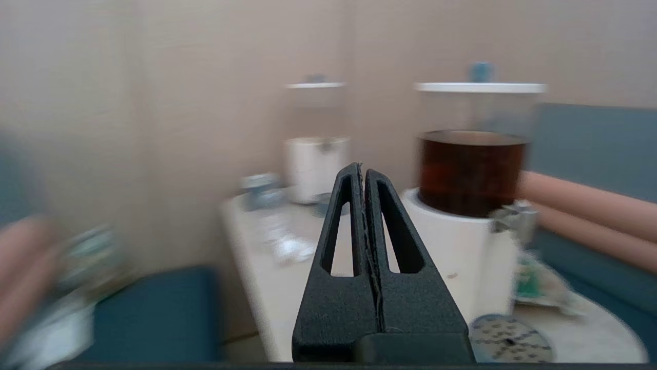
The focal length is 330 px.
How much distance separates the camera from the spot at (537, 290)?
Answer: 664 mm
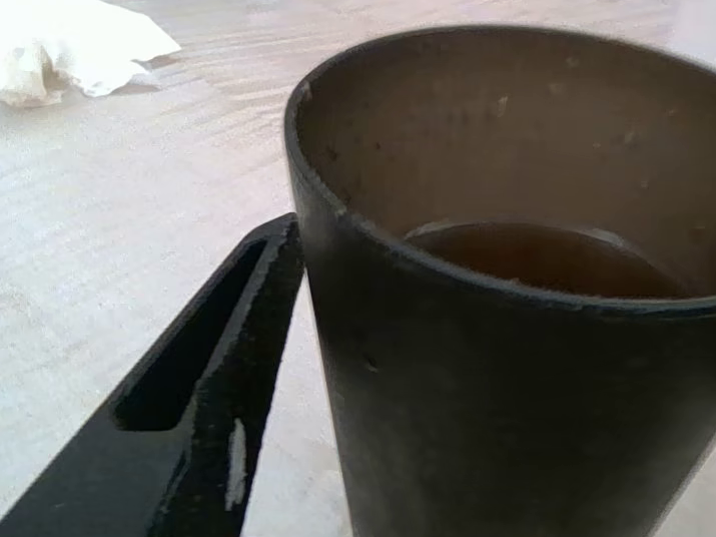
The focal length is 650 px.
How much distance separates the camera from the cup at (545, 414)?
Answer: 68 mm
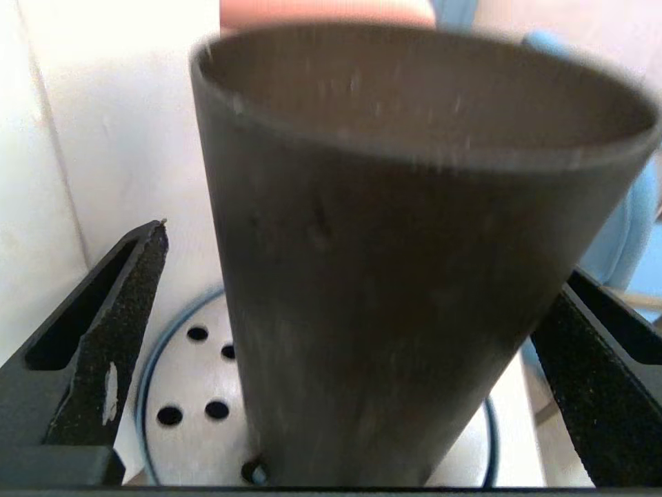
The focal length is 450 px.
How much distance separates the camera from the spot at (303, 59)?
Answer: 112 mm
